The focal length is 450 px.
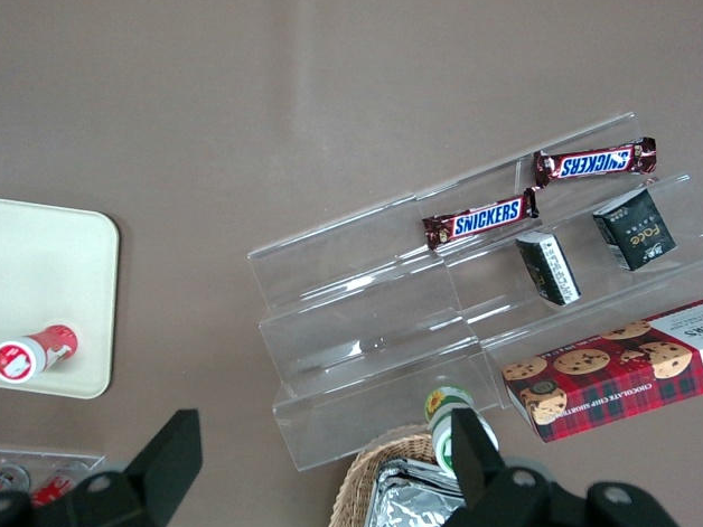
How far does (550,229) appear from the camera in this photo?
0.552 meters

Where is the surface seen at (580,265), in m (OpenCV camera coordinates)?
(0.297, 0.003, 0.575)

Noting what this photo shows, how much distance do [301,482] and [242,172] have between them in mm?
432

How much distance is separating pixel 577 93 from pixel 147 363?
2.165ft

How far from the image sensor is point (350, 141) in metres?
0.567

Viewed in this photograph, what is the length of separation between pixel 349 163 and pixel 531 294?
0.292 m

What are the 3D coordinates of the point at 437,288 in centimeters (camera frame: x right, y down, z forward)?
(9.6, 2.8, 49.6)

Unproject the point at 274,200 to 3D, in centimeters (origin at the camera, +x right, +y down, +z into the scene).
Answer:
(-9.9, -8.1, 57.7)

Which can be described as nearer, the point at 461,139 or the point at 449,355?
the point at 449,355

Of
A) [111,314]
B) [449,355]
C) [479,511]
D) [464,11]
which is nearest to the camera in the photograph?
[479,511]

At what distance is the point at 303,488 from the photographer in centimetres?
62.6

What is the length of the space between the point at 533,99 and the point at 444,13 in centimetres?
15.2

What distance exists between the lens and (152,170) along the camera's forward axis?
577 millimetres

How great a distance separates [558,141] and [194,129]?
1.513 ft

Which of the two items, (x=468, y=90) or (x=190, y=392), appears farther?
(x=190, y=392)

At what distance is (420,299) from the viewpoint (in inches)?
20.14

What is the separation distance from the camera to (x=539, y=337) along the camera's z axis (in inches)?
21.07

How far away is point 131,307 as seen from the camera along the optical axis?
60.0 centimetres

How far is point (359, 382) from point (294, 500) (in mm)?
230

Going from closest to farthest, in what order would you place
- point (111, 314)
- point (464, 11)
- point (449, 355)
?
point (449, 355), point (464, 11), point (111, 314)

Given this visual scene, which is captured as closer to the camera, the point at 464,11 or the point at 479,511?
the point at 479,511

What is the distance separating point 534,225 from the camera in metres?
0.533

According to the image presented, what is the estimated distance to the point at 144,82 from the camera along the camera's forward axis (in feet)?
1.847
